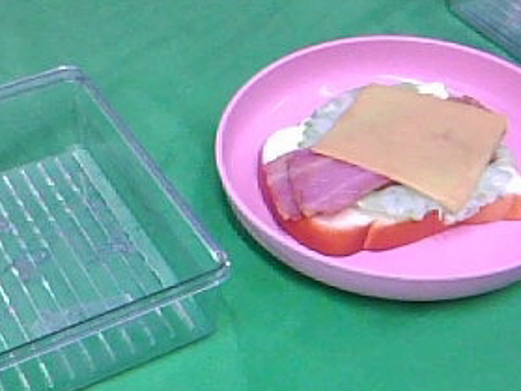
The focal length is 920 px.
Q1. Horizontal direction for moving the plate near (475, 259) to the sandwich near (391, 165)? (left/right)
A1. Left

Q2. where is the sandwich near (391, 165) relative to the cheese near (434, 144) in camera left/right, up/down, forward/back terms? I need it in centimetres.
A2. 2.6 cm to the left / 1.3 cm down / 1.0 cm back

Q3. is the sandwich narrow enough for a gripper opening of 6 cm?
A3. No

